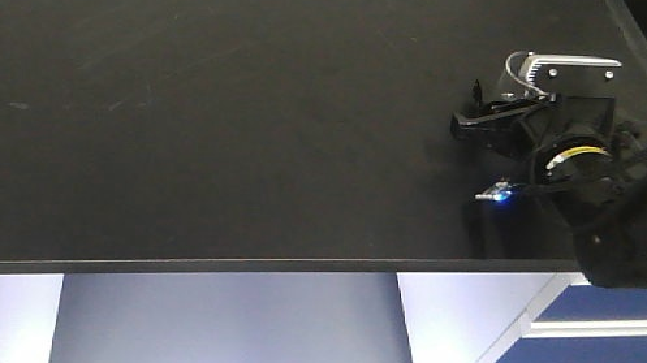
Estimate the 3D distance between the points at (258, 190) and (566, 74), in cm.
28.1
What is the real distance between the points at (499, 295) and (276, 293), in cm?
59.2
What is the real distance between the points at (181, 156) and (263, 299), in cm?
80.2
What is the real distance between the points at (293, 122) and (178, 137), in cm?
11.7
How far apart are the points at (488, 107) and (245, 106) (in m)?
0.237
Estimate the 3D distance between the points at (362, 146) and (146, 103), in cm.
22.5
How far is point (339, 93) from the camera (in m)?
0.675
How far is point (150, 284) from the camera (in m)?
1.352
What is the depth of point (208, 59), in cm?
71.1
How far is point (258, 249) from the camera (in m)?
0.560
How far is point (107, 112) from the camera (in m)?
0.655
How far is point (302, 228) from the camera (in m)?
0.575
